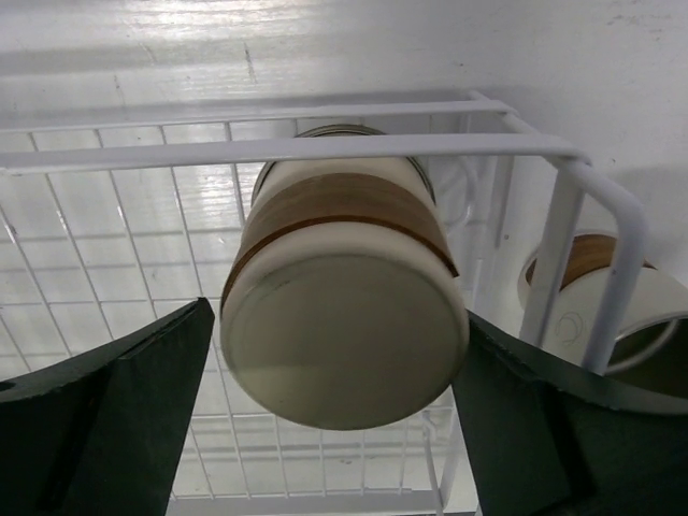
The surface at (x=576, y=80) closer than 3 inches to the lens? no
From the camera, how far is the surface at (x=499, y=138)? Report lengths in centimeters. 10 centimeters
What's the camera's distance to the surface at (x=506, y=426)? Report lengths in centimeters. 9 centimeters
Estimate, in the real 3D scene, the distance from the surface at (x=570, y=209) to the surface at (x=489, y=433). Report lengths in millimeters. 61 millimeters
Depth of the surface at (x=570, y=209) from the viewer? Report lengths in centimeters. 11 centimeters
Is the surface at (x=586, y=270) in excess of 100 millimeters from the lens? yes
